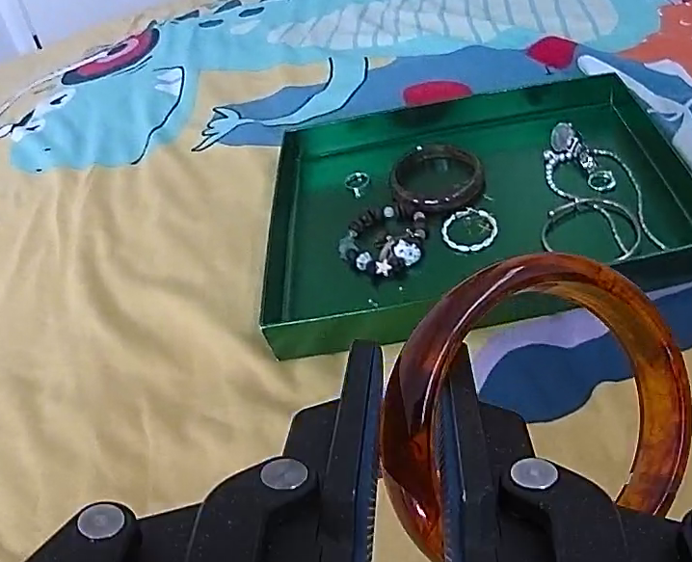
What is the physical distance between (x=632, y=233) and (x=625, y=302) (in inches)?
11.06

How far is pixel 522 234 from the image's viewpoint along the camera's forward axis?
1.306ft

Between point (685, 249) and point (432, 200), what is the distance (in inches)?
7.36

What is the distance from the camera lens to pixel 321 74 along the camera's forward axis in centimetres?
63.8

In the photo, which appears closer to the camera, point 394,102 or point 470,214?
point 470,214

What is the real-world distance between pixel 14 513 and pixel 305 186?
13.58 inches

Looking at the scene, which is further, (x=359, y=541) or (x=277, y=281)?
(x=277, y=281)

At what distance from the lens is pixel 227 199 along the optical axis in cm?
51.1

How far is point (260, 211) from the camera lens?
1.603ft

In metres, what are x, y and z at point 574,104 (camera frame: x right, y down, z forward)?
(0.201, -0.153, 0.479)

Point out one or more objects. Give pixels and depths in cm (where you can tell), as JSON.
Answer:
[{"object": "amber bangle", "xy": [654, 394]}, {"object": "green tray", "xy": [298, 326], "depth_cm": 35.4}]

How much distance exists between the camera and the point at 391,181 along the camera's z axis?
45.4cm

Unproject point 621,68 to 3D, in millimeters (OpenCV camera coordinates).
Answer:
(260, -197, 494)

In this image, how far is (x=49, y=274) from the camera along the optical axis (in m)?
0.499

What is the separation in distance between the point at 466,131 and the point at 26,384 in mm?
421

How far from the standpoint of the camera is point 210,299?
430mm

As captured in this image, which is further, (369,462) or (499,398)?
(499,398)

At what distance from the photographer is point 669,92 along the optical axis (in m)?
0.455
